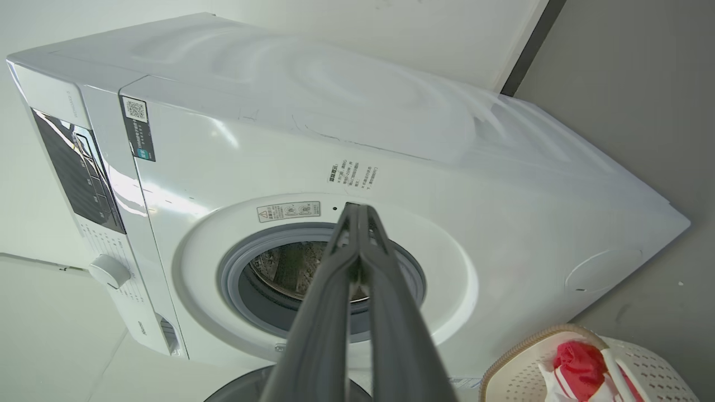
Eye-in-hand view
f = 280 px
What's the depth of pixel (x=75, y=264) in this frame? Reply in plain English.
Relative to the camera, pixel (x=75, y=264) sits at a depth of 46.2 in.
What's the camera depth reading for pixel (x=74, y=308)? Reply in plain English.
In this image, the depth of pixel (x=74, y=308) is roughly 42.7 in.
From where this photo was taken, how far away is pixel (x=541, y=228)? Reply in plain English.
Pixel (x=541, y=228) has a depth from the camera of 13.8 in.
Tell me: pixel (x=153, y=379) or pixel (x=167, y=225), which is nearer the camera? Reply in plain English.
Comparing how far pixel (x=153, y=379) and pixel (x=167, y=225) are from the camera, the nearer is pixel (x=167, y=225).
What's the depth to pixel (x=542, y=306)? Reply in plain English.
Looking through the camera, pixel (x=542, y=306) is about 18.3 in away.
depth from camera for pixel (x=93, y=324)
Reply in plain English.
Pixel (x=93, y=324) appears at a camera distance of 41.8 in.
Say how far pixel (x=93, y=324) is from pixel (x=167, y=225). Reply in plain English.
distance from pixel (x=93, y=324) to pixel (x=167, y=225) is roughly 47.1 in
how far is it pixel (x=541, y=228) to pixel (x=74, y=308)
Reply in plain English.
The straight-line distance between pixel (x=541, y=228) and pixel (x=74, y=308) is 64.8 in.
